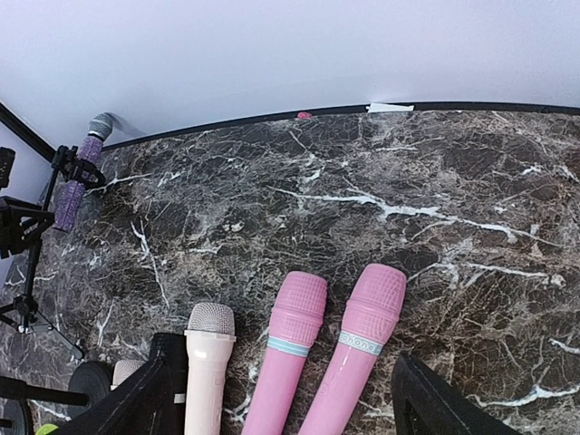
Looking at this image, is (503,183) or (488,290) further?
(503,183)

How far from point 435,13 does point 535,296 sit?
0.994 feet

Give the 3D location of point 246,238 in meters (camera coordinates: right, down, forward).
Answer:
(-0.039, 0.023, 0.348)

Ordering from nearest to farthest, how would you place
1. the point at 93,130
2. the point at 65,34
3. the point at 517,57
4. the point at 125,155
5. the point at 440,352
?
the point at 440,352, the point at 517,57, the point at 65,34, the point at 93,130, the point at 125,155

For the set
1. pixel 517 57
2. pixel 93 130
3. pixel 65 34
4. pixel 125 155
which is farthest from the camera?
pixel 125 155

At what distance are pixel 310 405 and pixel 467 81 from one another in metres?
0.407

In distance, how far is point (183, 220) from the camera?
1.305 ft

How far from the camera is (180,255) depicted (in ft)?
1.219

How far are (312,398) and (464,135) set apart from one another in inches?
12.65

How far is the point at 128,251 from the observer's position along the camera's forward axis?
1.346 feet

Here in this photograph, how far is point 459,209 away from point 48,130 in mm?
865

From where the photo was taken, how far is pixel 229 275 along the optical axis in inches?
13.09

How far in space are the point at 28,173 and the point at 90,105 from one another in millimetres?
359

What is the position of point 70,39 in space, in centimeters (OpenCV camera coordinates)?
(-34.1, -28.8, 36.3)

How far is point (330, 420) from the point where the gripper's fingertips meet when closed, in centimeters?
15.1

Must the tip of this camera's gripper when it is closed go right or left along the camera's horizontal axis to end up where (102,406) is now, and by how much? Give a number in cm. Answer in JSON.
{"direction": "left", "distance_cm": 4.6}

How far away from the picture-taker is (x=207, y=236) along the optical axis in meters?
0.369

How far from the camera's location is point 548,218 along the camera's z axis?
231mm

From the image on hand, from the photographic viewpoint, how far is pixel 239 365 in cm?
27.8

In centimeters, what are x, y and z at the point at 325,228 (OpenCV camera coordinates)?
(4.6, 1.1, 31.8)

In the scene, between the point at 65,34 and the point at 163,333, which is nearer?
the point at 163,333

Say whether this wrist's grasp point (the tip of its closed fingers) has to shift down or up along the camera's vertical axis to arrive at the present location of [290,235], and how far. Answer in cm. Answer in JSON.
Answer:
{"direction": "up", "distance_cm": 3.4}

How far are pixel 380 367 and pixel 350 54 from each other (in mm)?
344

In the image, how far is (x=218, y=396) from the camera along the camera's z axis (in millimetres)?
247

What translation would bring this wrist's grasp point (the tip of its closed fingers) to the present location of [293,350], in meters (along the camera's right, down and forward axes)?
(0.009, 0.054, 0.140)

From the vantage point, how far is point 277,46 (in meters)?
0.351
